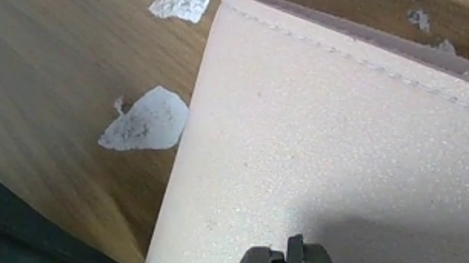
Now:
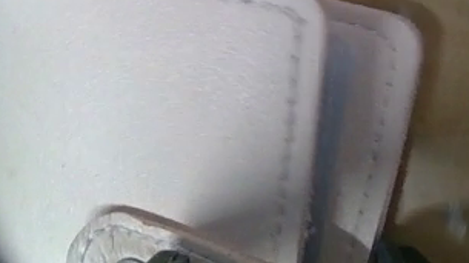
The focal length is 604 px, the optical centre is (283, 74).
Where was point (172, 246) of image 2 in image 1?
moved
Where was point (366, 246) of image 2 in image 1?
moved
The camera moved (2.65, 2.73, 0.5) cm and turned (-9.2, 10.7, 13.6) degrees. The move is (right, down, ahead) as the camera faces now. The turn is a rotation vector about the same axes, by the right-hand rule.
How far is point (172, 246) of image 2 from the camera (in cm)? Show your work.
In image 1: it moved, so can't triangulate
Estimated depth ≈ 9.3 cm
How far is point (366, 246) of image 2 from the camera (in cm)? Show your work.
In image 1: it moved, so can't triangulate
Estimated depth ≈ 8.8 cm
